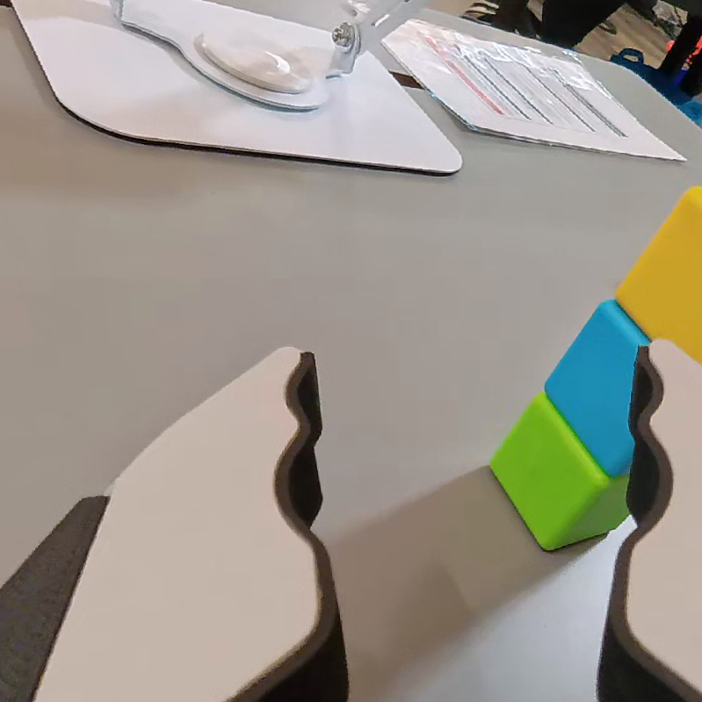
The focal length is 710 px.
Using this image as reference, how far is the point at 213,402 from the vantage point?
11.5 centimetres

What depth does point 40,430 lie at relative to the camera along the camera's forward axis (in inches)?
8.57

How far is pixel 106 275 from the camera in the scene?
0.903 feet

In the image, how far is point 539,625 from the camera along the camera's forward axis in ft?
0.700

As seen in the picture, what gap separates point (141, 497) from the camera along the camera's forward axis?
0.314ft
